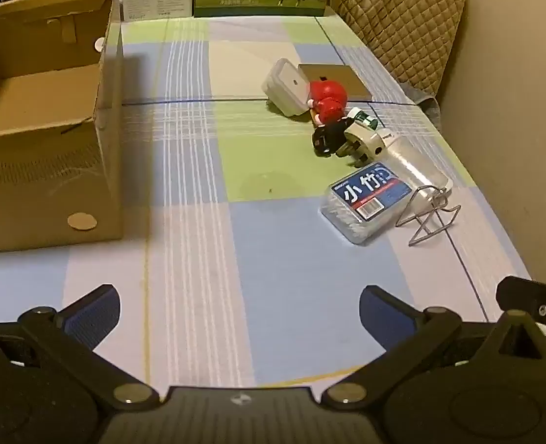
Q: Measure point (35, 409) to point (349, 20), straight line. Measure in mm.
A: 906mm.
Q: Measure point (540, 56) to point (451, 70), straight line. Measure in mm.
A: 349mm.
Q: Measure point (120, 199) to point (400, 205), straight line. Measure in mm.
A: 258mm.
Q: Range to point (451, 70), in mm?
A: 977mm.
Q: Need depth of point (349, 20) from the camera. Measure in mm.
A: 763mm.
Q: Verify: point (35, 409) has smaller depth from the camera than point (120, 199). Write 1 for yes and 0 for no.
A: 1
Q: Guess how far point (400, 205) is from the lens. Measure in mm.
A: 341mm.
